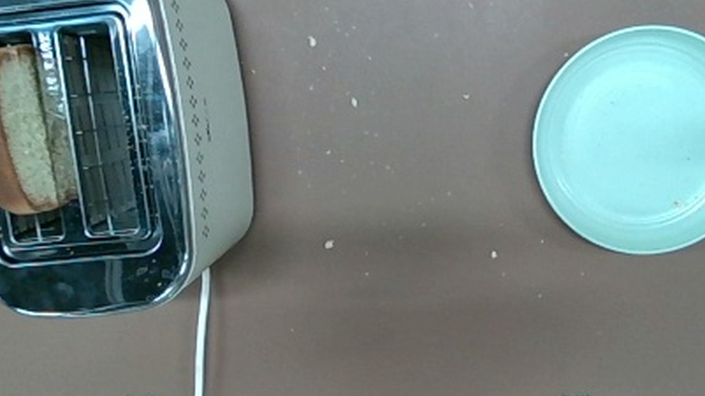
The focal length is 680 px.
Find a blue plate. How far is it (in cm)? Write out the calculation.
Location: (647, 136)
Endpoints: (648, 27), (648, 252)
Span in the image = 252 − 27 = 225 px
True span ≈ 19.7 cm
Distance from the camera = focal length × true span ÷ span in the image = 680 × 19.7 ÷ 225 = 59.5 cm
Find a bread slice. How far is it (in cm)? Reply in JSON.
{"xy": [21, 141], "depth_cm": 41.0}
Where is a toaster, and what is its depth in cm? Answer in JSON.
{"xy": [130, 36], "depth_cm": 43.2}
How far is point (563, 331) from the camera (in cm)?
63.2
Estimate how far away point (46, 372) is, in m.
0.66
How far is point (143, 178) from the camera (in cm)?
44.3
